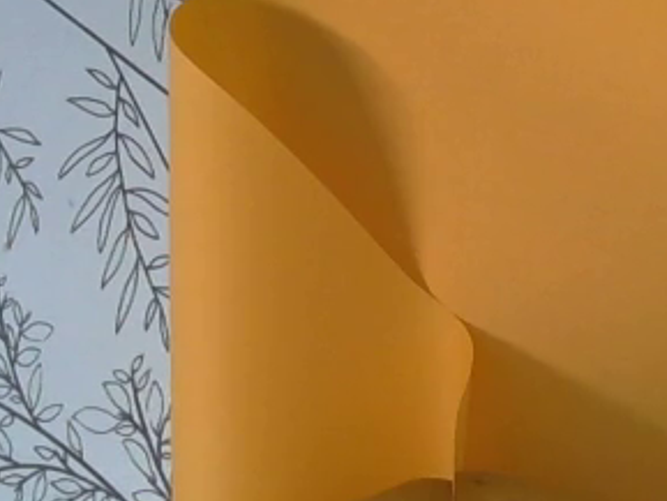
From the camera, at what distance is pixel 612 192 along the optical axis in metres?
0.094

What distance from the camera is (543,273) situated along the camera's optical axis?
0.315 ft

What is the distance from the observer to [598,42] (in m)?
0.096

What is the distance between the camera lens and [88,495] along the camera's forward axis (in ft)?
0.401

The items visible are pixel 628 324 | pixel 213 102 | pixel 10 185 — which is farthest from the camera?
pixel 10 185

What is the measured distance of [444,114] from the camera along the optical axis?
0.104 metres

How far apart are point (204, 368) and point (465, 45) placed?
4.7 centimetres

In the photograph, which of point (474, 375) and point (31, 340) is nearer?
point (474, 375)

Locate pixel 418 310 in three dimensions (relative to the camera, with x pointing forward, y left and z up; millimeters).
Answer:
(102, -10, -7)

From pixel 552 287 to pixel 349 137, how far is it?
0.031m

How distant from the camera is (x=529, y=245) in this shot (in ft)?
0.319

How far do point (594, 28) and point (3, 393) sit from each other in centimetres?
9.2

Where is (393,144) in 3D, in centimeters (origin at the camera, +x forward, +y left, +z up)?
(10.6, -0.7, 1.2)

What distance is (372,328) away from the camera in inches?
4.04

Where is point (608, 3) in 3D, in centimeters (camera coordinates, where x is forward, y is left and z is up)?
(9.6, -3.0, 2.7)

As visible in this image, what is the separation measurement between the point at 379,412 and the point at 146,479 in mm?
35

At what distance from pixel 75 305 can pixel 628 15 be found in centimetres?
8.1

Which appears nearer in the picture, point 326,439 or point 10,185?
point 326,439

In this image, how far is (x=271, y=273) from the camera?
0.105 metres

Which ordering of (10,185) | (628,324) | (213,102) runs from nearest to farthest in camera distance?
(628,324), (213,102), (10,185)

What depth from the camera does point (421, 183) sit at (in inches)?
4.09

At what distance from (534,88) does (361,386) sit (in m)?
0.038

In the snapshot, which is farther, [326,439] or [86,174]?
[86,174]
